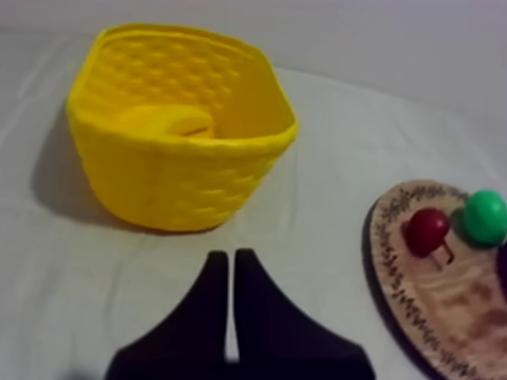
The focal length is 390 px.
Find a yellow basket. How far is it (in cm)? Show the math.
Location: (172, 181)
Edge pixels: (69, 98), (276, 157)
Apparent size = √((276 − 69)² + (157 − 98)²) = 215 px
Actual size ≈ 17.7 cm
Depth = focal length × actual size ÷ apparent size = 390 × 17.7 ÷ 215 = 32.1 cm
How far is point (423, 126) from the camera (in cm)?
67.0
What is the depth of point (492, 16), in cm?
59.6
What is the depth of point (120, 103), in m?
0.462
